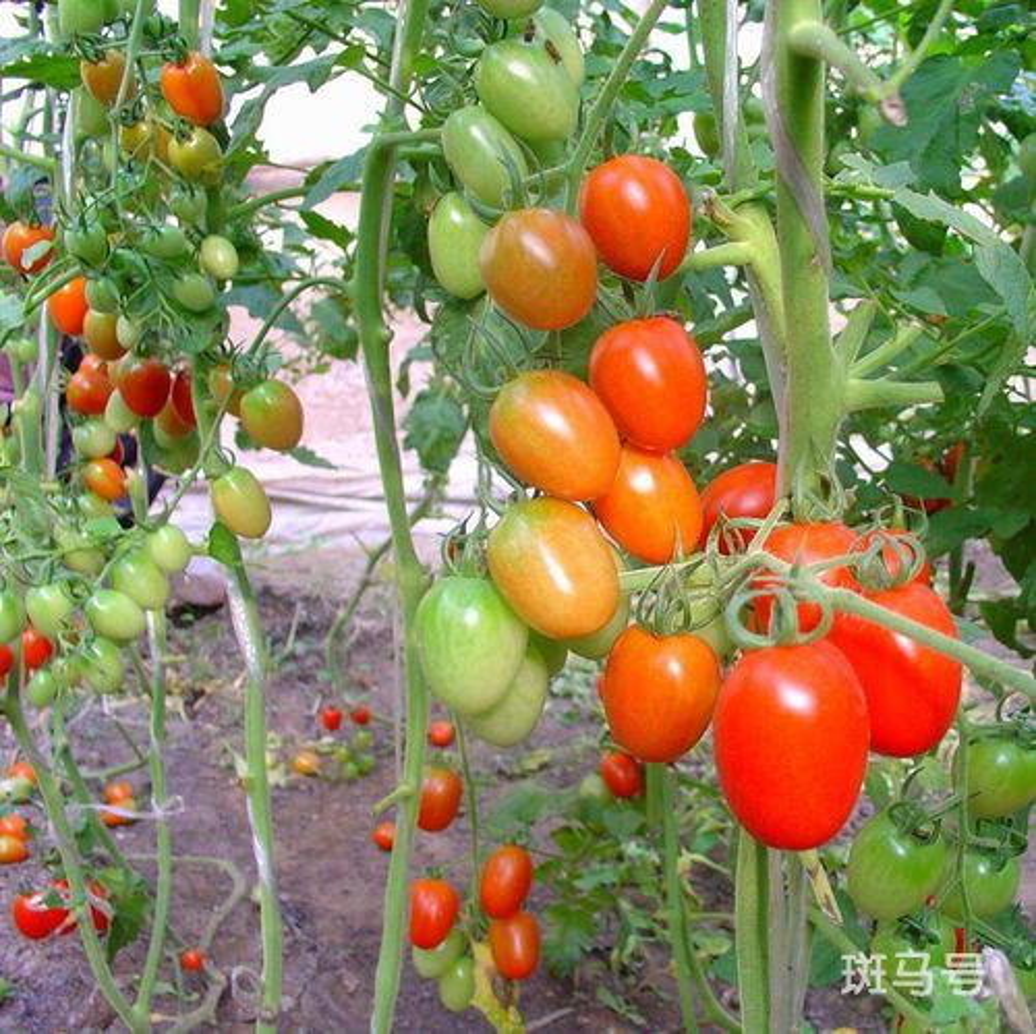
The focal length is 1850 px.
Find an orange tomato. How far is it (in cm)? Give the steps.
Location: (651, 506)
Edges: (630, 446), (668, 562)
Size in pixels = sqrt((668 - 630)^2 + (562 - 446)^2) = 122 px
Real size ≈ 3.1 cm
Distance = focal length * real size / size in pixels = 1850 * 3.1 / 122 = 47.0 cm
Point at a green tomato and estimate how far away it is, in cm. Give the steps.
Location: (469, 643)
Edges: (456, 577), (479, 711)
Size in pixels = sqrt((479 - 456)^2 + (711 - 577)^2) = 136 px
Real size ≈ 3.4 cm
Distance = focal length * real size / size in pixels = 1850 * 3.4 / 136 = 46.2 cm
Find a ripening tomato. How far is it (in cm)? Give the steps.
Location: (792, 742)
Edges: (790, 850), (792, 647)
Size in pixels = sqrt((792 - 790)^2 + (850 - 647)^2) = 203 px
Real size ≈ 4.7 cm
Distance = focal length * real size / size in pixels = 1850 * 4.7 / 203 = 42.8 cm
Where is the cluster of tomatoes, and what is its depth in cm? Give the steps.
Location: (456, 945)
Edges: (427, 979), (531, 860)
Size in pixels = sqrt((531 - 427)^2 + (979 - 860)^2) = 158 px
Real size ≈ 7.7 cm
Distance = focal length * real size / size in pixels = 1850 * 7.7 / 158 = 90.2 cm
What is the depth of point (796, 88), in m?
0.413
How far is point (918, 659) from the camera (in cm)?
44.1
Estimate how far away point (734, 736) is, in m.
0.432
